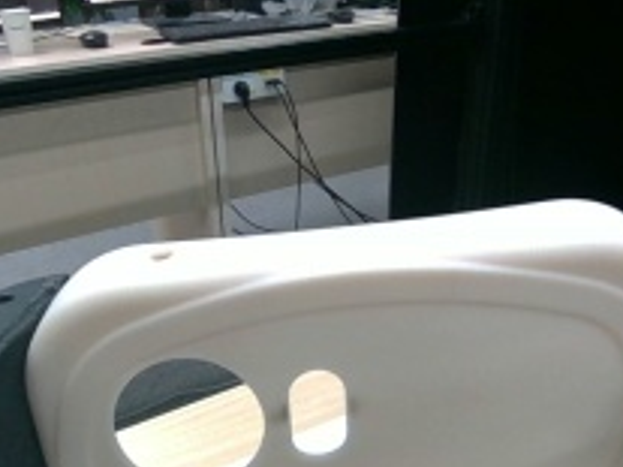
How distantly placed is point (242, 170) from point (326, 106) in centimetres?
28.6

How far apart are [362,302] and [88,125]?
152.6 cm

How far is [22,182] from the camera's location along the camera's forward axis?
146.8 cm

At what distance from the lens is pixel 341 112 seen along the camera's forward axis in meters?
1.803

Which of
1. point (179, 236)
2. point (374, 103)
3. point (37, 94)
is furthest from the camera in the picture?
point (179, 236)

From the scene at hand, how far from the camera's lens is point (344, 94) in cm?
178.7

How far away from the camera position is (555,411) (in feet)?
0.276

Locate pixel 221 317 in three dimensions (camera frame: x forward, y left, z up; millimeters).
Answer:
(75, 10, -10)

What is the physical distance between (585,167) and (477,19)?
0.364 meters

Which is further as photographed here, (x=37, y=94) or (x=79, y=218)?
(x=79, y=218)

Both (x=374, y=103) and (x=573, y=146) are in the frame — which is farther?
(x=374, y=103)

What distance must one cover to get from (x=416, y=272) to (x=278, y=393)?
22 millimetres

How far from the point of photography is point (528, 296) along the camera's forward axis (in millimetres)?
78

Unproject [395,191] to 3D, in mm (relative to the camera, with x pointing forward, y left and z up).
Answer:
(1537, -196, 97)

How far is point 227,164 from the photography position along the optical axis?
1.693m

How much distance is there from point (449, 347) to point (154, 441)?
44.1 cm

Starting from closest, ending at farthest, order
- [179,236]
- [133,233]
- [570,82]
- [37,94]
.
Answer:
[37,94]
[570,82]
[179,236]
[133,233]

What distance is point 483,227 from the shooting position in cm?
8.1

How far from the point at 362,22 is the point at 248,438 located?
1.408 meters

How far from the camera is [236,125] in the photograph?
5.443 feet

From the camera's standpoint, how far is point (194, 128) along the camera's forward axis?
1623 millimetres

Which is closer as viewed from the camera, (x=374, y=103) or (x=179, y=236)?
(x=374, y=103)

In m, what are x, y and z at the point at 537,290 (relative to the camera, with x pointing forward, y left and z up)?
(0.078, -0.027, -0.007)
